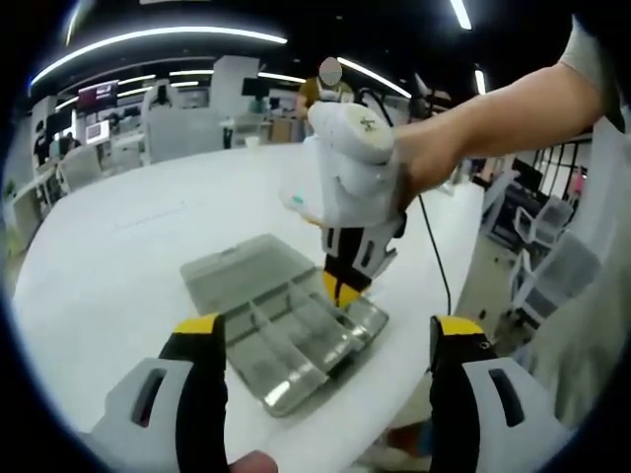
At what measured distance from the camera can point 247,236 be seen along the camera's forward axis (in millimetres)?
381

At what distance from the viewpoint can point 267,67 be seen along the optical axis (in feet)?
11.64

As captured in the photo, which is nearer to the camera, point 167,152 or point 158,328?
point 158,328

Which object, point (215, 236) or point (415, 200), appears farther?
point (415, 200)

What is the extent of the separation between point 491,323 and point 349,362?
1648 millimetres

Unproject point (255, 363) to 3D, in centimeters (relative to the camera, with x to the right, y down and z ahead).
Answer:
(-7.5, 14.7, 18.7)

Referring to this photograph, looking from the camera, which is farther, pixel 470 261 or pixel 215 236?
pixel 470 261

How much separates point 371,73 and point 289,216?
4971mm

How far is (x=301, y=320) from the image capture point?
0.25 metres

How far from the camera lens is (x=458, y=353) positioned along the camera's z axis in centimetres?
6.6

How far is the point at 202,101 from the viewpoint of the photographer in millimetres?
3412

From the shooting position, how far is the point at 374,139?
91 millimetres

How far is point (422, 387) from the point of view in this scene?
0.17 meters

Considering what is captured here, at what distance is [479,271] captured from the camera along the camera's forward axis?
1.64 meters

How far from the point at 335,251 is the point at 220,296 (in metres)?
0.16

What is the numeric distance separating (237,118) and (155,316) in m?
2.97

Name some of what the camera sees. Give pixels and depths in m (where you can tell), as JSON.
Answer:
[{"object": "cable", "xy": [439, 265]}, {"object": "box", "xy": [296, 336], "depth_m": 0.226}]

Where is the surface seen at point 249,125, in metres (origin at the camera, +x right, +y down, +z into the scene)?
(-1.077, -1.487, 2.637)
